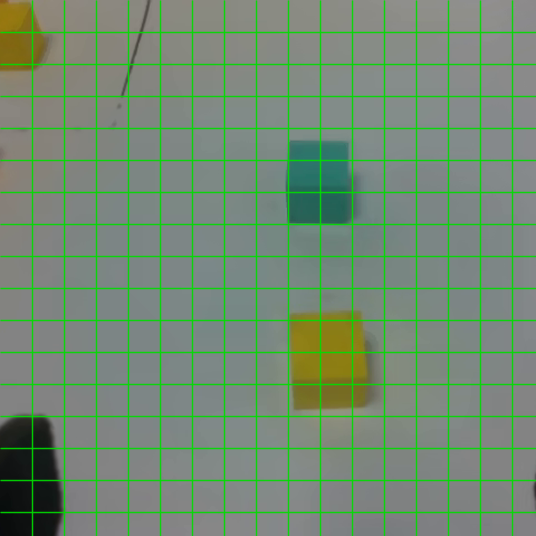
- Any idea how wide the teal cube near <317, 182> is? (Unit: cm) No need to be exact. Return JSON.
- {"value_cm": 4}
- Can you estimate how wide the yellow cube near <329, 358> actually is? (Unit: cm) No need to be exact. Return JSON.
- {"value_cm": 4}
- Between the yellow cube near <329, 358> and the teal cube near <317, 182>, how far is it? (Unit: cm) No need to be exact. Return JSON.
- {"value_cm": 13}
